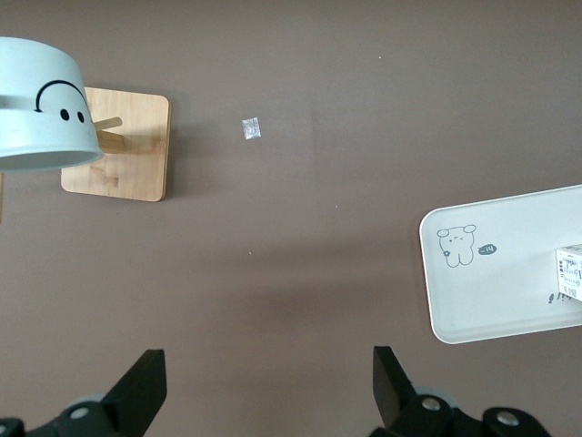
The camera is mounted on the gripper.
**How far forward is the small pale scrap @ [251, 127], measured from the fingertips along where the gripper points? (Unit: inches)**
15.1 in more.

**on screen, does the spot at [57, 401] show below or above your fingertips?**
The spot at [57, 401] appears below the fingertips in the frame.

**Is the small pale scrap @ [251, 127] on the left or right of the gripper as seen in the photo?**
For the small pale scrap @ [251, 127], it's left.

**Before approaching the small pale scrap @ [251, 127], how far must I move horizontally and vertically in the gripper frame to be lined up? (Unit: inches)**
Move the gripper 2.1 in left and 6.8 in up.

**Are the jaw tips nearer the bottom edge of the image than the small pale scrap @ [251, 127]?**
Yes.

